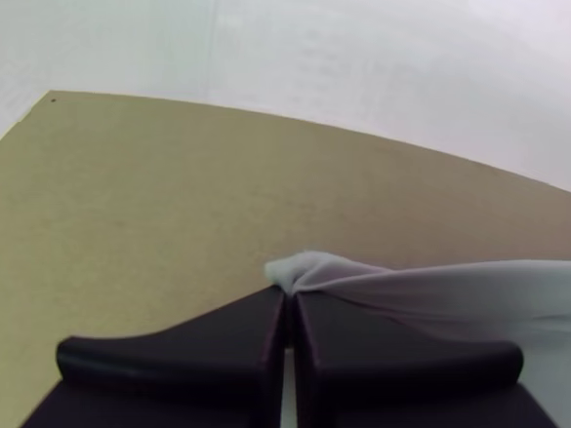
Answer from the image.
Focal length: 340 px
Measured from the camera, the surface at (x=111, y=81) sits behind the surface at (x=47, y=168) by 9.4 cm.
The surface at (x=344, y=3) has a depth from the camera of 29.7 cm.
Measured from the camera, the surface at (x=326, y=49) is 33.5 cm away.
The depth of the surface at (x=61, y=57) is 30.7 cm.
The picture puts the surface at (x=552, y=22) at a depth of 28.4 cm.
